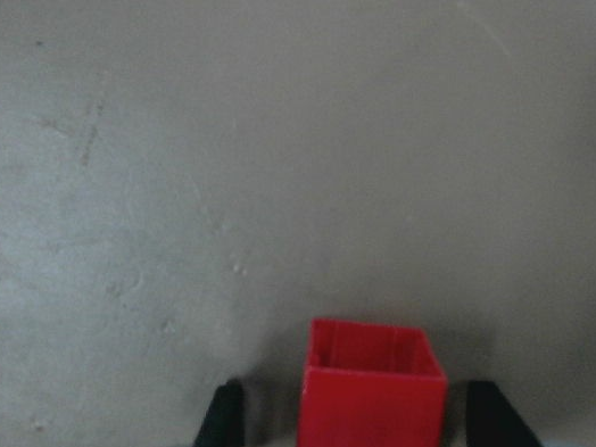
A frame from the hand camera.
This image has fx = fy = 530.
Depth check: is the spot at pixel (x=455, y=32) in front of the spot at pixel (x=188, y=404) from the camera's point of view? yes
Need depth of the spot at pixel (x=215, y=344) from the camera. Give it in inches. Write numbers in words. six inches
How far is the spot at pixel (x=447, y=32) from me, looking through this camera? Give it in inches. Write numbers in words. five inches
